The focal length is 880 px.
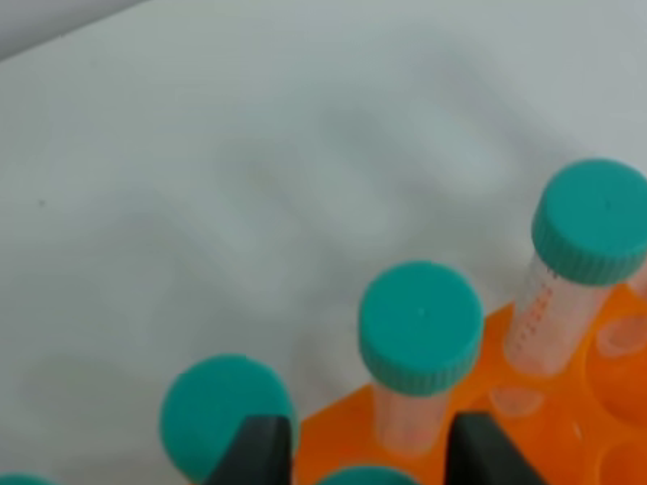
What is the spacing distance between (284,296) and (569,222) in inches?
5.92

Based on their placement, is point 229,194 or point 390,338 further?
point 229,194

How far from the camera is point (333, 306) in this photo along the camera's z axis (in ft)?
0.983

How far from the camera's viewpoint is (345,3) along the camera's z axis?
0.366 meters

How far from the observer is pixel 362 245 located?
0.311 meters

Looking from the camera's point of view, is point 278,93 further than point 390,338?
Yes

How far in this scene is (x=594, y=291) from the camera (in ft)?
0.595

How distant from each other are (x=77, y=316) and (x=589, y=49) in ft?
0.729

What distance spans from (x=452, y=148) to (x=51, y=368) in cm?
16.3

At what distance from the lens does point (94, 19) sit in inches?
14.47

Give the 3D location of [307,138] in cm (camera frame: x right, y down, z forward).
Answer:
(-0.6, -3.9, 33.3)

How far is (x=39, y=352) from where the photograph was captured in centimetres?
29.2

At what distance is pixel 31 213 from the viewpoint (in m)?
0.318

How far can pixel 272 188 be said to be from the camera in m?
0.323

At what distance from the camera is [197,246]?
31.1 cm

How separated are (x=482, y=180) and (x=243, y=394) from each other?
19.4 centimetres

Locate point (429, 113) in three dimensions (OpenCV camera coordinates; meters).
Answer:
(0.041, -0.050, 0.338)

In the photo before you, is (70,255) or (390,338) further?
(70,255)

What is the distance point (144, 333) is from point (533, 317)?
0.143 meters

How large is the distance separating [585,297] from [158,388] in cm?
15.4

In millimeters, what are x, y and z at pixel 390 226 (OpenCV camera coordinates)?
(24, -6, 315)
